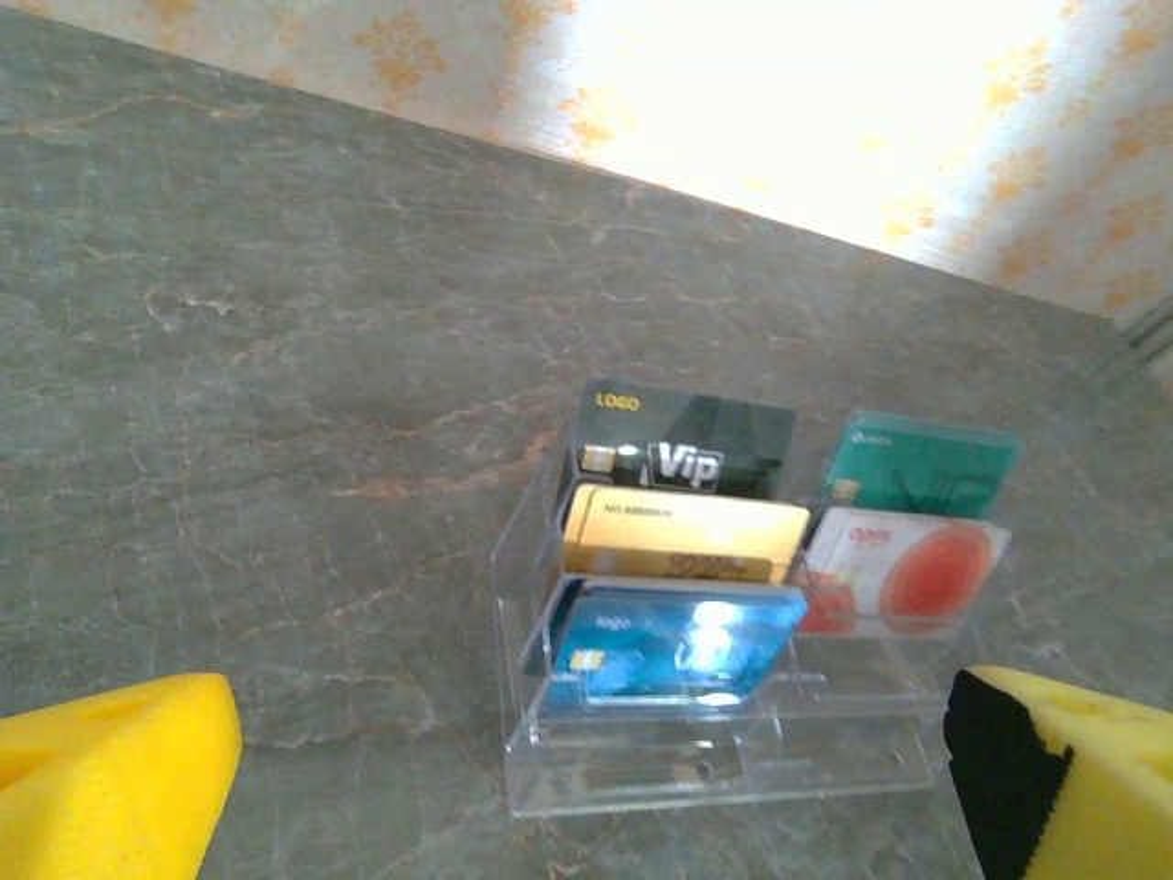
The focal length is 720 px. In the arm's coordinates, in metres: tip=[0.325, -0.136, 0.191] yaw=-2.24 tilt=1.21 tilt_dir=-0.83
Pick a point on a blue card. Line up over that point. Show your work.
Blue card: at (675, 644)
Spot straight below the gripper: below the picture
Gap right in the picture ≈ 0.081 m
Gap up in the picture ≈ 0.077 m
Picture right, in the arm's axes = (cos(yaw), sin(yaw)) = (cos(-2.24), sin(-2.24)) = (-0.620, -0.784)
Picture up, in the arm's axes = (-sin(yaw), cos(yaw)) = (0.784, -0.620)
Move = gap right · picture right + gap up · picture up = 0.081 · (-0.620, -0.784) + 0.077 · (0.784, -0.620) = (0.010, -0.111) m
Target = tip + move = (0.325, -0.136) + (0.010, -0.111) = (0.335, -0.247) m
Length of the move = √(0.010² + (-0.111)²) = 0.111 m
Lined up to begin with (within 0.02 m)? 0.111 ≥ 0.02, so no
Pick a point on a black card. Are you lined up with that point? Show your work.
Black card: at (686, 444)
Spot straight below the gripper: below the picture
Gap right in the picture ≈ 0.069 m
Gap up in the picture ≈ 0.131 m
Picture right, in the arm's axes = (cos(yaw), sin(yaw)) = (cos(-2.24), sin(-2.24)) = (-0.620, -0.784)
Picture up, in the arm's axes = (-sin(yaw), cos(yaw)) = (0.784, -0.620)
Move = gap right · picture right + gap up · picture up = 0.069 · (-0.620, -0.784) + 0.131 · (0.784, -0.620) = (0.060, -0.135) m
Target = tip + move = (0.325, -0.136) + (0.060, -0.135) = (0.385, -0.271) m
Length of the move = √(0.060² + (-0.135)²) = 0.148 m
Lined up (within 0.02 m)? 0.148 ≥ 0.02, so no
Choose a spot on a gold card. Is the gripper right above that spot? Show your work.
Gold card: at (682, 534)
Spot straight below the gripper: below the picture
Gap right in the picture ≈ 0.073 m
Gap up in the picture ≈ 0.105 m
Picture right, in the arm's axes = (cos(yaw), sin(yaw)) = (cos(-2.24), sin(-2.24)) = (-0.620, -0.784)
Picture up, in the arm's axes = (-sin(yaw), cos(yaw)) = (0.784, -0.620)
Move = gap right · picture right + gap up · picture up = 0.073 · (-0.620, -0.784) + 0.105 · (0.784, -0.620) = (0.037, -0.122) m
Target = tip + move = (0.325, -0.136) + (0.037, -0.122) = (0.362, -0.258) m
Length of the move = √(0.037² + (-0.122)²) = 0.127 m
Lined up (within 0.02 m)? 0.127 ≥ 0.02, so no
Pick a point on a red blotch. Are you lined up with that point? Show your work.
Red blotch: at (906, 572)
Spot straight below the gripper: below the picture
Gap right in the picture ≈ 0.176 m
Gap up in the picture ≈ 0.115 m
Picture right, in the arm's axes = (cos(yaw), sin(yaw)) = (cos(-2.24), sin(-2.24)) = (-0.620, -0.784)
Picture up, in the arm's axes = (-sin(yaw), cos(yaw)) = (0.784, -0.620)
Move = gap right · picture right + gap up · picture up = 0.176 · (-0.620, -0.784) + 0.115 · (0.784, -0.620) = (-0.019, -0.209) m
Target = tip + move = (0.325, -0.136) + (-0.019, -0.209) = (0.306, -0.345) m
Length of the move = √((-0.019)² + (-0.209)²) = 0.210 m
Lined up (within 0.02 m)? 0.210 ≥ 0.02, so no
